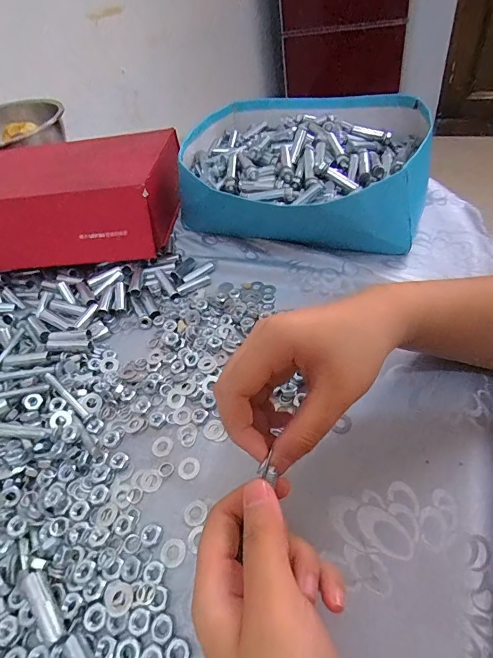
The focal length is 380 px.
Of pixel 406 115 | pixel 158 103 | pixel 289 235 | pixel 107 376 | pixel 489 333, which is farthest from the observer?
pixel 158 103

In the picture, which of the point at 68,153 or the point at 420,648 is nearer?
the point at 420,648

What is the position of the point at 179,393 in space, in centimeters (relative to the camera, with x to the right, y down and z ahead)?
(-5.7, 5.5, 32.4)

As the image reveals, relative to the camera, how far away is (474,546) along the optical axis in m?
0.23

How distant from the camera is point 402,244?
39.9 centimetres

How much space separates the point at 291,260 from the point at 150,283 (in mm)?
159

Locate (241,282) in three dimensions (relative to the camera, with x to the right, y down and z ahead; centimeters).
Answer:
(-0.6, -5.2, 41.4)

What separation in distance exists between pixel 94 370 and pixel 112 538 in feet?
0.49

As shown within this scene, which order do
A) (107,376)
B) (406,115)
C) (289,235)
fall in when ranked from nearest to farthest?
(107,376)
(289,235)
(406,115)

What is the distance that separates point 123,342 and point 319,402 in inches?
9.57

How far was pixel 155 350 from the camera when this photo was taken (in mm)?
359

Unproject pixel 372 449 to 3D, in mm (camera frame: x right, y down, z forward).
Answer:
(90, 86, 272)

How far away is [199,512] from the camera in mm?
262

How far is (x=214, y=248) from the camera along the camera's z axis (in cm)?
46.3

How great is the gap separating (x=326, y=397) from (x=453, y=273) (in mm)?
266

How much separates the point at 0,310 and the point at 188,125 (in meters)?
1.24

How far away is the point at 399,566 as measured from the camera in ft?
0.73

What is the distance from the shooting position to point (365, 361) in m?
0.21

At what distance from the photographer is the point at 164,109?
127.2 centimetres

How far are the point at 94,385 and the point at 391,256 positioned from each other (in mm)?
328

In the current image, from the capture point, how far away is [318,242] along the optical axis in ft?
1.38

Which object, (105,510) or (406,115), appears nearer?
(105,510)

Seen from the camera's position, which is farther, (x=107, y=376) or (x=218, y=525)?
(x=107, y=376)
